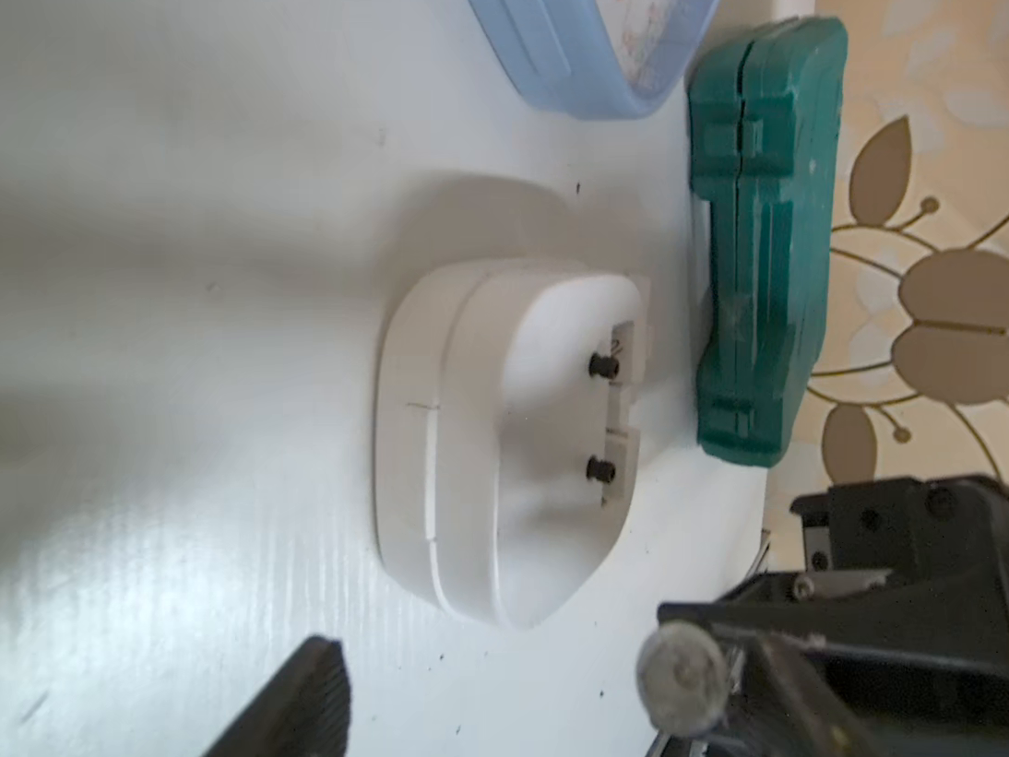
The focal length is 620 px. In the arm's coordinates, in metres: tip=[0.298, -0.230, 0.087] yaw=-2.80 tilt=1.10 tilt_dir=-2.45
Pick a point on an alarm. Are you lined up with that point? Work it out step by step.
Alarm: pixel (505, 426)
Spot straight below the gripper: (248, 553)
Error right in the picture ~ 0.037 m
Error up in the picture ~ 0.022 m
Picture right, in the arm's axes = (cos(yaw), sin(yaw)) = (cos(-2.80), sin(-2.80)) = (-0.942, -0.335)
Picture up, in the arm's axes = (-sin(yaw), cos(yaw)) = (0.335, -0.942)
Move = error right * picture right + error up * picture up = 0.037 * (-0.942, -0.335) + 0.022 * (0.335, -0.942) = (-0.027, -0.033) m
New position = tip + move = (0.298, -0.230) + (-0.027, -0.033) = (0.271, -0.263) m
Length of the move = sqrt((-0.027)**2 + (-0.033)**2) = 0.043 m
Lined up (within 0.02 m)? 0.043 >= 0.02, so no
